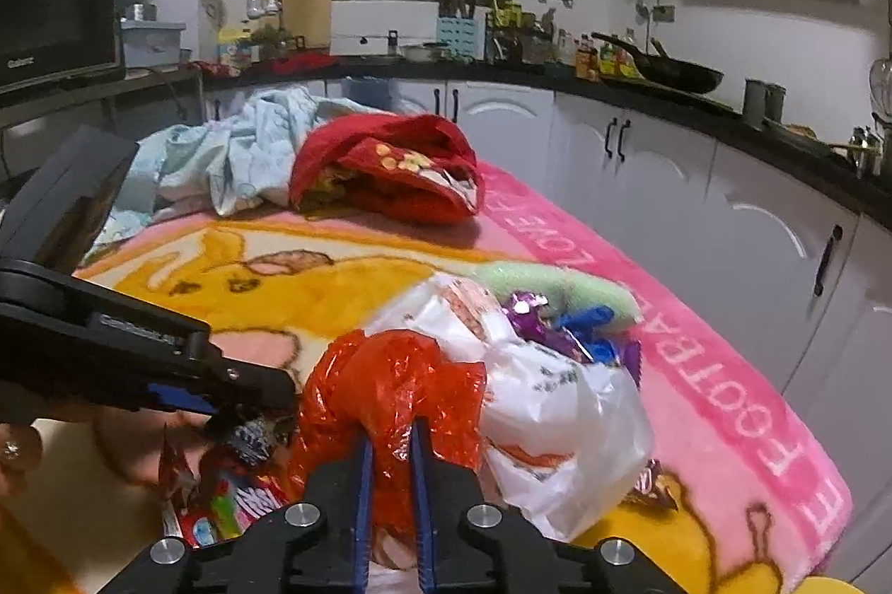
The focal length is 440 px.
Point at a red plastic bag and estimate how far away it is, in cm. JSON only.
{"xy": [385, 381], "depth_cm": 12.8}
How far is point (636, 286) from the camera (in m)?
0.373
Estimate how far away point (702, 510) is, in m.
0.172
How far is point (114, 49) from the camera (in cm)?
52.2
